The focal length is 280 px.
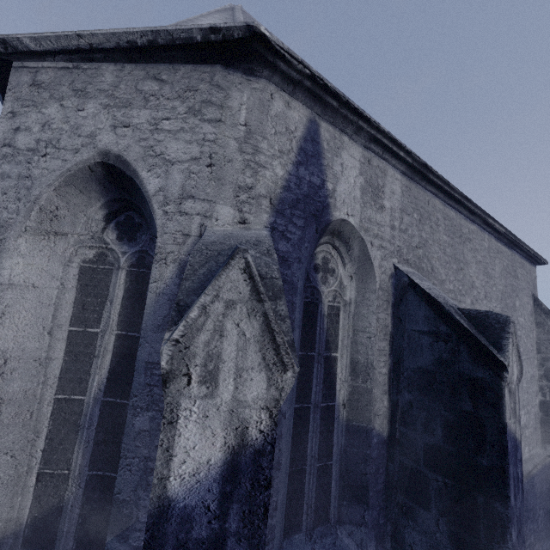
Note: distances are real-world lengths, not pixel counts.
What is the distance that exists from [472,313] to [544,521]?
24.8 feet

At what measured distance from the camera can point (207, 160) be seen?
254 centimetres

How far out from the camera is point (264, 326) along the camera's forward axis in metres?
1.28

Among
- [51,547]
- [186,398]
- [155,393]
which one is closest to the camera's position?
[186,398]

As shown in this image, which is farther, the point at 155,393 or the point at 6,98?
the point at 6,98

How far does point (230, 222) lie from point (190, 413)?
172 cm

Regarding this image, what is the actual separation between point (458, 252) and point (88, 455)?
20.4 ft

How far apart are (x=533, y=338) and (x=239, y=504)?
380 inches

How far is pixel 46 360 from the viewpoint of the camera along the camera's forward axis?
105 inches

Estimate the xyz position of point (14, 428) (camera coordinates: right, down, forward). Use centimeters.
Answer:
(-235, 138, 247)

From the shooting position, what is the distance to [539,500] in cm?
632

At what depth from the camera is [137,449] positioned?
7.02 feet

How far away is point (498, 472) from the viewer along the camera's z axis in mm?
2695

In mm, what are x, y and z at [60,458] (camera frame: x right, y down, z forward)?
(-2018, 1727, 2588)

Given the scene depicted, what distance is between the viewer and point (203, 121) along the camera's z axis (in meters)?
2.62

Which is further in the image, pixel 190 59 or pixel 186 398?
pixel 190 59

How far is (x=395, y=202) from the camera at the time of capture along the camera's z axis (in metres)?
4.07

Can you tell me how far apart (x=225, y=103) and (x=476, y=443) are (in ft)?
14.1

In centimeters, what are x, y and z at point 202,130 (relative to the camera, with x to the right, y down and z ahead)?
(-69, -137, 260)

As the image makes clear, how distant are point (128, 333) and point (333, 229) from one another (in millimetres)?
2573

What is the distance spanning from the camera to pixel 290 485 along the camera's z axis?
9.76 feet

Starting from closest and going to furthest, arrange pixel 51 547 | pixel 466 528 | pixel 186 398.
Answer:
pixel 186 398 → pixel 51 547 → pixel 466 528
